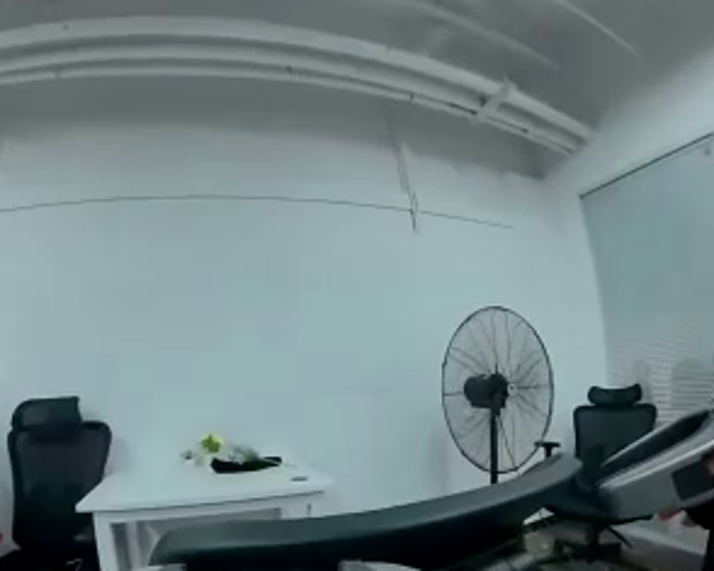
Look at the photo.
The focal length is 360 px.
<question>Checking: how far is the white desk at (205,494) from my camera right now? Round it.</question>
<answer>I'd estimate 106 centimetres.</answer>
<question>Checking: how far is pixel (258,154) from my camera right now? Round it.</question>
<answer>I'd estimate 225 centimetres.</answer>
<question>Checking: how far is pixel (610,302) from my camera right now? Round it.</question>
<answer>I'd estimate 273 centimetres.</answer>
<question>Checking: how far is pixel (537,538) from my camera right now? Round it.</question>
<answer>I'd estimate 225 centimetres.</answer>
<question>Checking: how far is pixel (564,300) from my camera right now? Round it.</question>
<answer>I'd estimate 301 centimetres.</answer>
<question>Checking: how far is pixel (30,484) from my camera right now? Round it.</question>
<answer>I'd estimate 107 centimetres.</answer>
